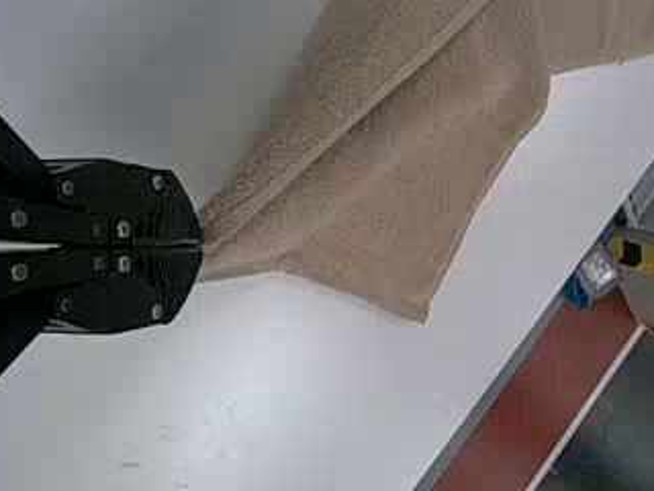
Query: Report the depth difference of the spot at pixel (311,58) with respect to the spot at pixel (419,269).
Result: Approximately -0.093 metres
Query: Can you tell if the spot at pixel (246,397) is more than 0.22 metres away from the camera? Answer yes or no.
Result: Yes
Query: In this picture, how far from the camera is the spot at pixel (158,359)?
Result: Approximately 0.317 metres
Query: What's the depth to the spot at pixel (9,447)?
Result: Approximately 0.287 metres
